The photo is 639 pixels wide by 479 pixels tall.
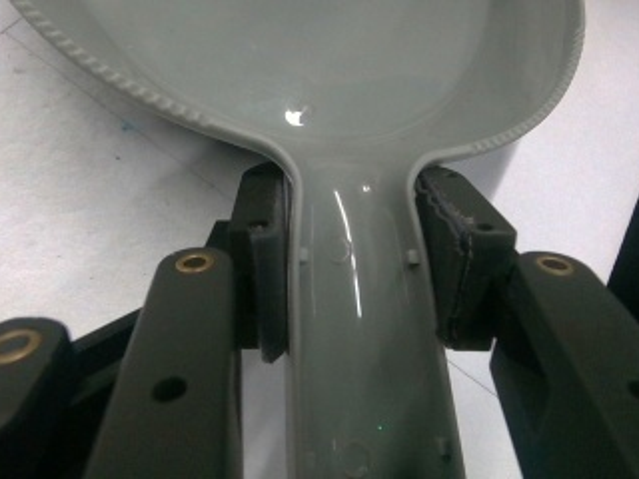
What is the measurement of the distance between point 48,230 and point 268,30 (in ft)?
0.283

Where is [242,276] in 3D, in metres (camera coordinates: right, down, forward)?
(-0.015, 0.007, 0.083)

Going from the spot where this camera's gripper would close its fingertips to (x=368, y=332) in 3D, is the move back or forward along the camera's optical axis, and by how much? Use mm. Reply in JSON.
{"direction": "back", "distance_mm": 22}

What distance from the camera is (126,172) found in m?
0.118

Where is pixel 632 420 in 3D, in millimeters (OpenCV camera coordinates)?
(36, 21, 50)

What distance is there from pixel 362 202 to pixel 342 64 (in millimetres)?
64

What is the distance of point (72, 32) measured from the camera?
0.095m

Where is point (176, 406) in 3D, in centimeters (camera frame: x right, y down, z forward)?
(-1.7, 2.0, 5.1)

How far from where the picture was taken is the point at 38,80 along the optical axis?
118 mm

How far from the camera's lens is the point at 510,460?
12.6 cm

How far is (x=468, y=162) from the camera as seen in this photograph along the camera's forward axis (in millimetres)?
151

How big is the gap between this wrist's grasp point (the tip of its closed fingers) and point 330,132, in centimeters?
3.5

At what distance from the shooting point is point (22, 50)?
4.68 inches

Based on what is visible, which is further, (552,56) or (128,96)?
(552,56)

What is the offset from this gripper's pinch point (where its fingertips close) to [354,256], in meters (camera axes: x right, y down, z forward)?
(0.002, 0.008, -0.016)

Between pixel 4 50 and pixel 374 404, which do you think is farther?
pixel 4 50

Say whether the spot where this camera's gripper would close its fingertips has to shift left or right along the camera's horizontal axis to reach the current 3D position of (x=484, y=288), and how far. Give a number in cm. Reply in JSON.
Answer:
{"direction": "right", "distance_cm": 2.6}

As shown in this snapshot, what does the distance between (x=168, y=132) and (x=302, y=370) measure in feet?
0.262

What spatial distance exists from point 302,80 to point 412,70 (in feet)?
0.128

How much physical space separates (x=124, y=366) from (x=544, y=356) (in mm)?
60

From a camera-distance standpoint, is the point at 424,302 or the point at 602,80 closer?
the point at 424,302

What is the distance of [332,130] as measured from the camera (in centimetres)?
13.0

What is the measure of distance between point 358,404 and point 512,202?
103mm

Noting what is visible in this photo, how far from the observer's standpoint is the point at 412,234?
9.5cm

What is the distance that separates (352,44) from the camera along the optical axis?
0.469 ft

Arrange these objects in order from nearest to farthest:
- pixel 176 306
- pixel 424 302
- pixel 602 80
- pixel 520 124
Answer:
1. pixel 176 306
2. pixel 424 302
3. pixel 520 124
4. pixel 602 80

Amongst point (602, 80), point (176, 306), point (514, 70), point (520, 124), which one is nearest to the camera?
point (176, 306)
